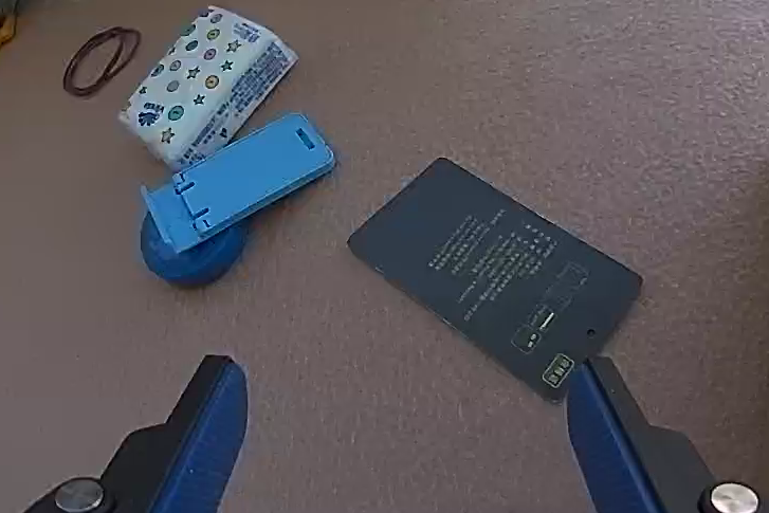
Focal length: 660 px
<question>Verify: width of the black card > 0.093 meters? Answer yes or no.</question>
<answer>No.</answer>
<question>What distance is the black card from the camera at in m? Just the number.</question>
<answer>0.224</answer>
